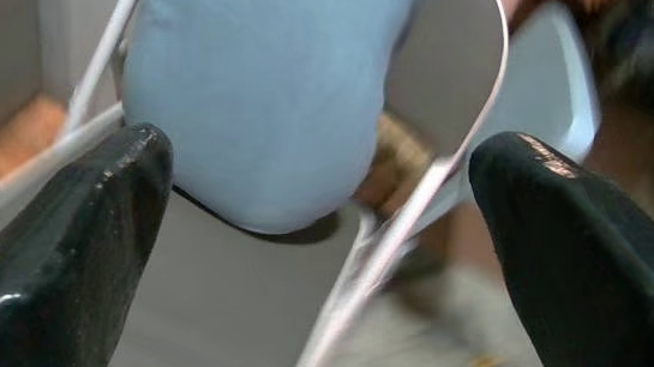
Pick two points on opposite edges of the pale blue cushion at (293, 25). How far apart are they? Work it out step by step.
Physical size ≈ 25.2 cm
Edge pixels: (140, 0), (394, 42)
Apparent size = √((394 − 140)² + (42 − 0)²) = 257 px
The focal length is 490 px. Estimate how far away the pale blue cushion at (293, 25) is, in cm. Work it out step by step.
Depth = focal length × physical size ÷ apparent size = 490 × 25.2 ÷ 257 = 48.0 cm
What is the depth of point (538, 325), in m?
0.080
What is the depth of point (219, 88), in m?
0.479
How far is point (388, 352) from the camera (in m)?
0.935
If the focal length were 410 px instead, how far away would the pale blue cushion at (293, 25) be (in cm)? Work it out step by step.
Depth = focal length × physical size ÷ apparent size = 410 × 25.2 ÷ 257 = 40.2 cm
